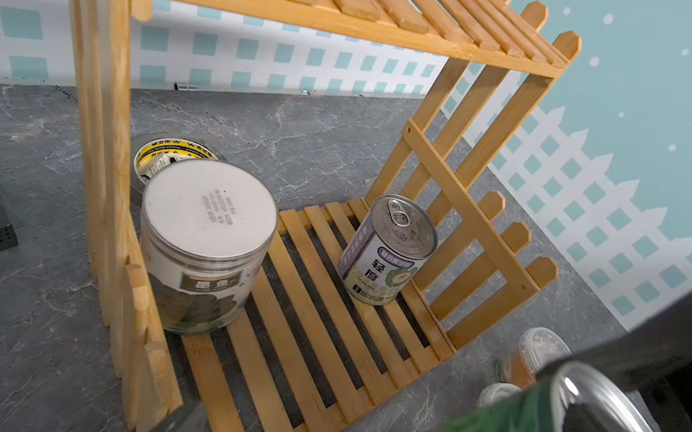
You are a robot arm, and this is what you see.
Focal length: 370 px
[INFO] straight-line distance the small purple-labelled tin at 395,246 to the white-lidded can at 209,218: 161 mm.
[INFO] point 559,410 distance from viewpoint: 94 mm.
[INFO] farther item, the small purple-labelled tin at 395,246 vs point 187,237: The small purple-labelled tin at 395,246.
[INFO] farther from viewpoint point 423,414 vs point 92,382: Point 423,414.
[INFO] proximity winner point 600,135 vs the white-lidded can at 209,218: The white-lidded can at 209,218.
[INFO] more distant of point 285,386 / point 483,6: Point 285,386.
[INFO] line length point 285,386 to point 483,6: 317 mm.
